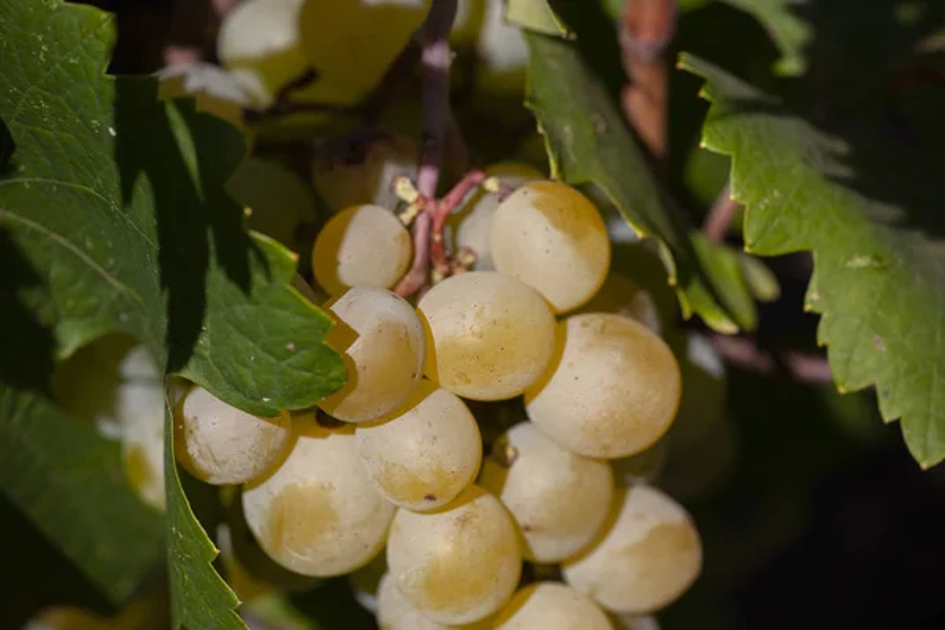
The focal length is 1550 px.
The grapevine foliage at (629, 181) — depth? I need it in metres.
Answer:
approximately 0.179 m
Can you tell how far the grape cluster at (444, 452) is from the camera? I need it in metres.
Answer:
approximately 0.154 m
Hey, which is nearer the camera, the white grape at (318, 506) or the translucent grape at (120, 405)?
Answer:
the white grape
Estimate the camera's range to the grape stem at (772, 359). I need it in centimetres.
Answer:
approximately 21.6 cm
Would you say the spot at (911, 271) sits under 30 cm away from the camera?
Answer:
yes
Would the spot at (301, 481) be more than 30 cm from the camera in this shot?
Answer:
no
